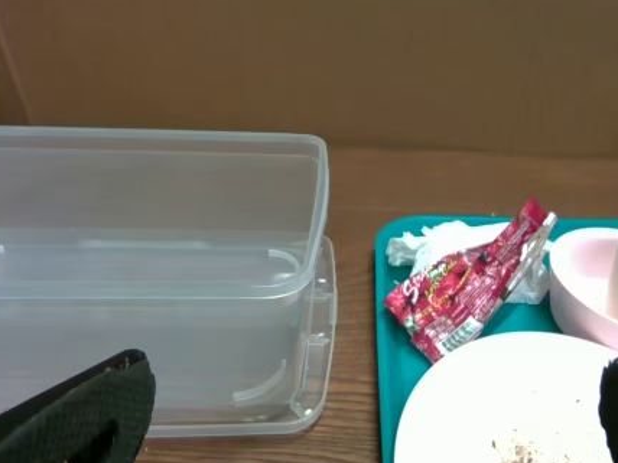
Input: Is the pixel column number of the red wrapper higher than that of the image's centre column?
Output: Yes.
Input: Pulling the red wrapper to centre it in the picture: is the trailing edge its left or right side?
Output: Right.
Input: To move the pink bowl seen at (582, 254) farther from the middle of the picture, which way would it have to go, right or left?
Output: Right.
